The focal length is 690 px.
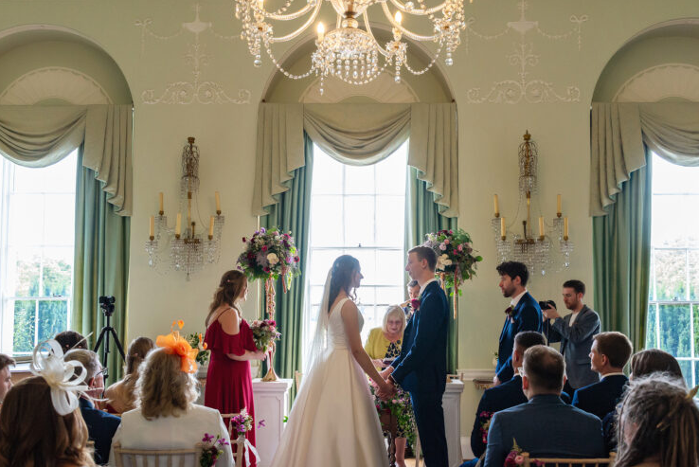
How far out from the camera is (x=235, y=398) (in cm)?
482

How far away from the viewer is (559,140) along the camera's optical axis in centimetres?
650

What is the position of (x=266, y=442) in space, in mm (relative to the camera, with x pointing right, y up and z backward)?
(-670, -1690, -5505)

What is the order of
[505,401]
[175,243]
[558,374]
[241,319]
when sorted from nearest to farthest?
[558,374]
[505,401]
[241,319]
[175,243]

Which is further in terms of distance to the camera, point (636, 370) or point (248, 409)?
point (248, 409)

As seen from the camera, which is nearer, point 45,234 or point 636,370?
point 636,370

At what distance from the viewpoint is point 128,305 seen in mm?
6406

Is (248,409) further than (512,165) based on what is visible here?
No

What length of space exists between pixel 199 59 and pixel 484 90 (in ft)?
8.91

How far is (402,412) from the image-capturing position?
5.00m

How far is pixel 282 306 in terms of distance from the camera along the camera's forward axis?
21.8 feet

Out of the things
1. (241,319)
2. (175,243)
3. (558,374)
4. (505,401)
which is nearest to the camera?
(558,374)

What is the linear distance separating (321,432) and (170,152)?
142 inches

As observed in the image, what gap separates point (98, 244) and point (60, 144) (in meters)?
1.03

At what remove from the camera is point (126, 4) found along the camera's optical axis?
6725 millimetres

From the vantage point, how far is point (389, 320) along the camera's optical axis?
6.19 m

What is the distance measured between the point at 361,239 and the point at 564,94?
2.38 m

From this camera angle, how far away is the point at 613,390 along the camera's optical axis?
10.6ft

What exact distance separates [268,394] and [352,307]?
1783mm

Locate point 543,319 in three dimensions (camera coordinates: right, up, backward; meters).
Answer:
(1.59, -0.71, -5.68)

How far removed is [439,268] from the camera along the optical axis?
569cm

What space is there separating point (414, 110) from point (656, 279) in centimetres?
297

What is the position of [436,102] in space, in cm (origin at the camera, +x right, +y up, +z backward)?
(84, 127, -683)
